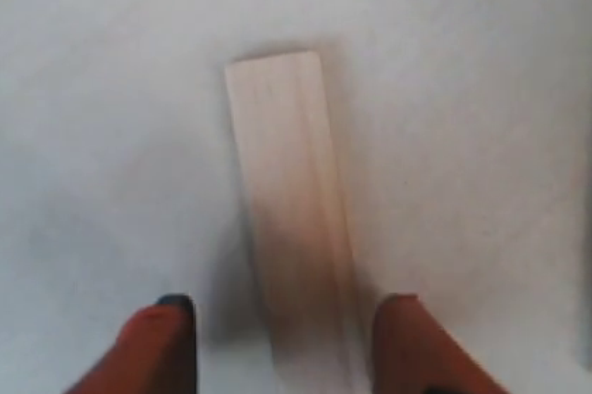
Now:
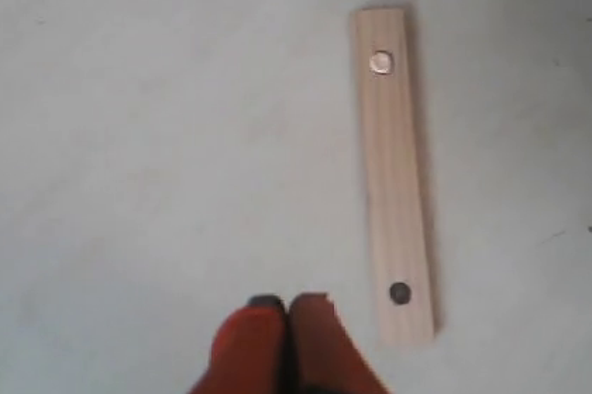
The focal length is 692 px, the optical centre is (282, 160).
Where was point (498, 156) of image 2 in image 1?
out of view
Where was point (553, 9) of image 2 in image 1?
out of view
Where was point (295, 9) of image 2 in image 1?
out of view
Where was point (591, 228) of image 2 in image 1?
out of view
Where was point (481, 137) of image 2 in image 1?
out of view
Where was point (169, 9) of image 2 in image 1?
out of view
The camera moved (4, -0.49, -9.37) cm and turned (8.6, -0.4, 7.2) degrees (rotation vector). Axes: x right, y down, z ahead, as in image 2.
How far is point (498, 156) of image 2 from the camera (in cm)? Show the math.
Same point in image 1: out of view, so can't triangulate
Estimated depth: about 23.6 cm
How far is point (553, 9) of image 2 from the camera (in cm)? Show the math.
Same point in image 1: out of view, so can't triangulate
Estimated depth: about 24.4 cm
